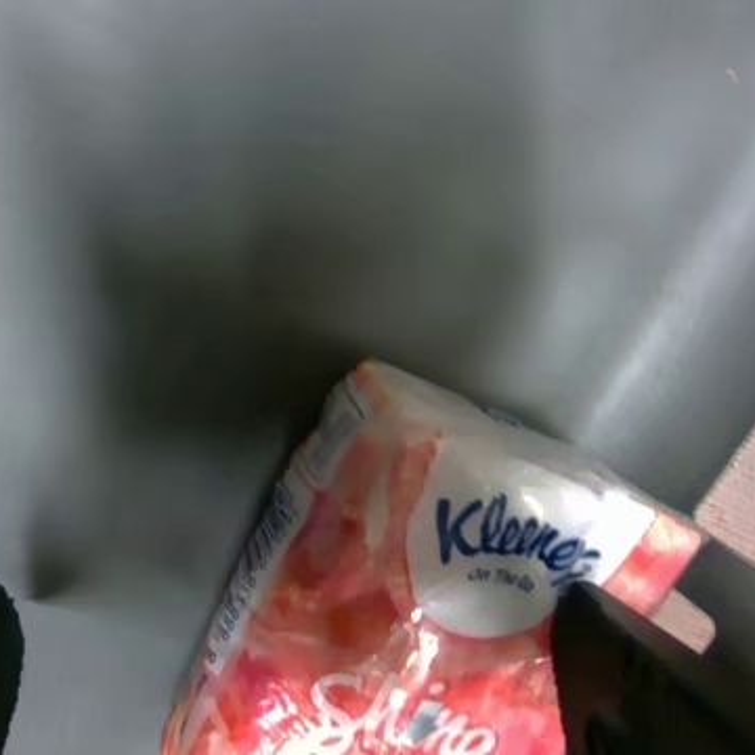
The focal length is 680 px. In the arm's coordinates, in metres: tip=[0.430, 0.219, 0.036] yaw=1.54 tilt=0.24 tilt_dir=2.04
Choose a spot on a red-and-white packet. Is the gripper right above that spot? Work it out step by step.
Red-and-white packet: pixel (445, 514)
Spot straight below the gripper: (285, 620)
Offset right in the image ~ 0.019 m
Offset up in the image ~ 0.020 m
Image right, in the arm's axes = (cos(yaw), sin(yaw)) = (cos(1.54), sin(1.54)) = (0.031, 1.000)
Image up, in the arm's axes = (-sin(yaw), cos(yaw)) = (-1.000, 0.031)
Move = offset right * image right + offset up * image up = 0.019 * (0.031, 1.000) + 0.020 * (-1.000, 0.031) = (-0.019, 0.020) m
Target = tip + move = (0.430, 0.219) + (-0.019, 0.020) = (0.411, 0.239) m
Distance to move = sqrt((-0.019)**2 + 0.020**2) = 0.028 m
Lined up (within 0.02 m)? 0.028 >= 0.02, so no
